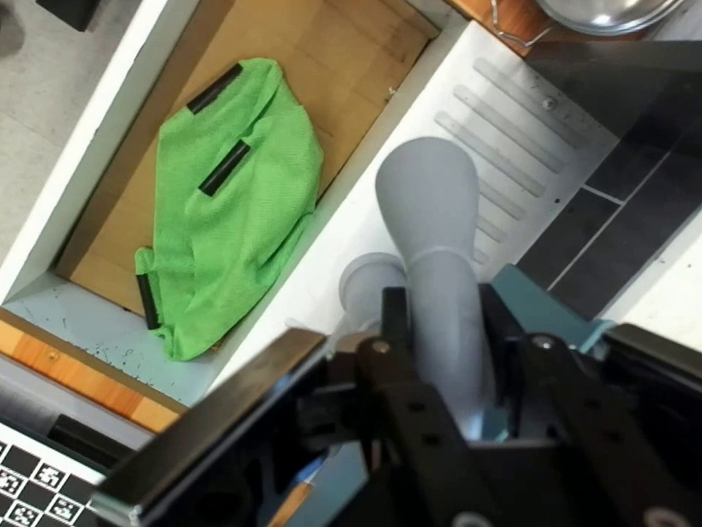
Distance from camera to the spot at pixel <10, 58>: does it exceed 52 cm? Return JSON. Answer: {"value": true}
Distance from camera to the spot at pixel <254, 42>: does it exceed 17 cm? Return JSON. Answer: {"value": true}
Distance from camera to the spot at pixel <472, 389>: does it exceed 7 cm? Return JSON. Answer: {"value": true}
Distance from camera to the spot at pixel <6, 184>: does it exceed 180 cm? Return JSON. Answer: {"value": false}
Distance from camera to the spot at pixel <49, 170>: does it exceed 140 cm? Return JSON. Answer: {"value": false}
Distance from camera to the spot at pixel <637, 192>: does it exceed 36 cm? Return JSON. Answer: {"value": false}
